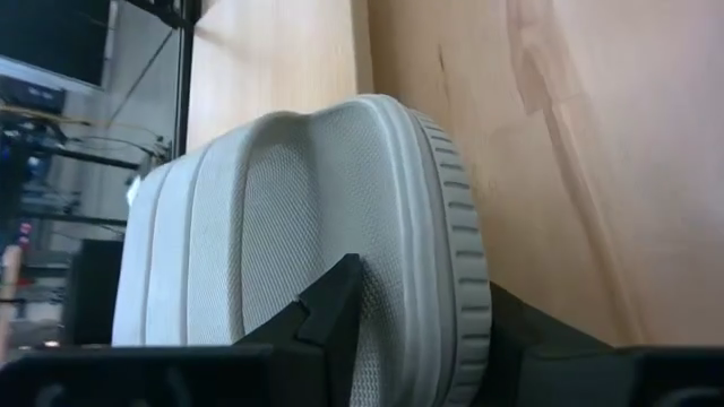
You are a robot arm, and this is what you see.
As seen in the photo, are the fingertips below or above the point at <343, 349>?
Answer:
above
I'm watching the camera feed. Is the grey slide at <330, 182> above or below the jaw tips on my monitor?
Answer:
above
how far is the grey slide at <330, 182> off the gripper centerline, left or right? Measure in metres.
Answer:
left 0.020 metres
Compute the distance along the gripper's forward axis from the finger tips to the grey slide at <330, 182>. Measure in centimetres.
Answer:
0.9 centimetres
